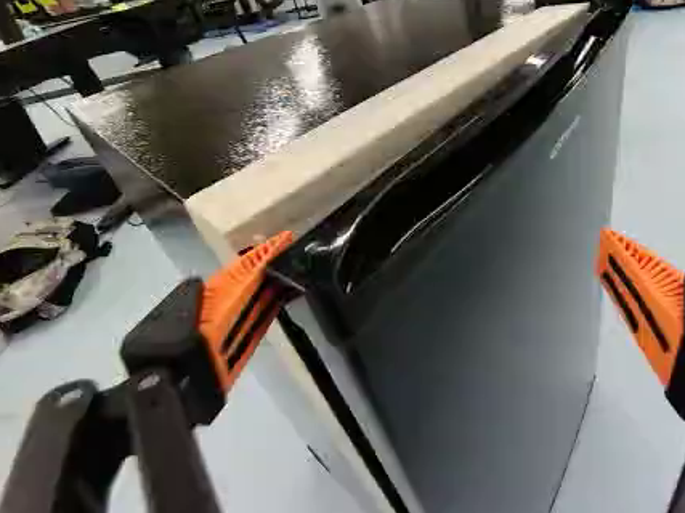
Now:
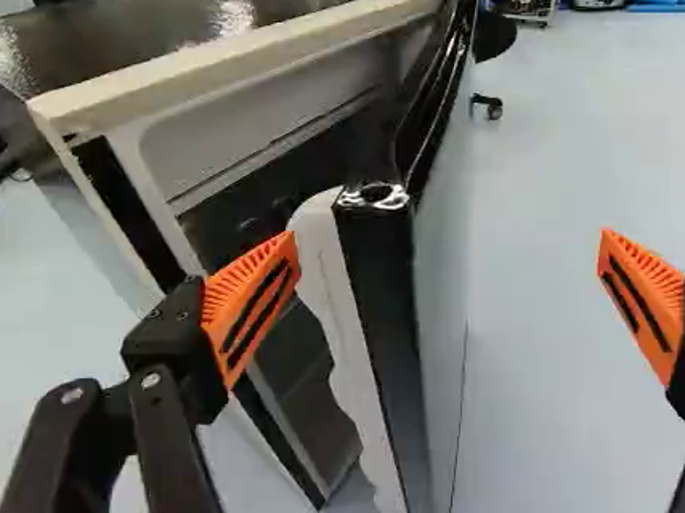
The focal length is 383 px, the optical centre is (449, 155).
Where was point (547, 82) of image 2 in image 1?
[634, 91]
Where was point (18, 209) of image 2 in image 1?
[134, 253]
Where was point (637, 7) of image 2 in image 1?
out of view
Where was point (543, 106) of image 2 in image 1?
[634, 118]
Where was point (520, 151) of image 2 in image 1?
[618, 170]
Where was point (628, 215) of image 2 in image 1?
out of view
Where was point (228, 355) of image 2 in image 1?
on the gripper
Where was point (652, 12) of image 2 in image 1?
out of view
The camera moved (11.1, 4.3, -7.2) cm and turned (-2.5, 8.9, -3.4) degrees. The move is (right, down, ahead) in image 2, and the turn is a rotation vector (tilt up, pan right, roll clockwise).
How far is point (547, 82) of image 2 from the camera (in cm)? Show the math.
In image 1: (634, 91)
Lens distortion: small
Without the rotation = (634, 91) rotated by (2.5, -8.9, 3.4) degrees = (570, 87)
Disparity in x = 570 − 547 = 23 px
Pixels from centre = 570 − 449 = 121 px
Depth = (focal length × move right − pixels from centre × move ahead) / disparity = (383 × 11.1 − 121 × (-7.2)) / 23 = (4251.3 − (-871.2)) / 23 = 5122.5 / 23 = 222.7 cm
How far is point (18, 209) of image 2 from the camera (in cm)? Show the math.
In image 1: (134, 253)
Lens distortion: too large to triangulate
Depth by eye ≈ 133.4 cm
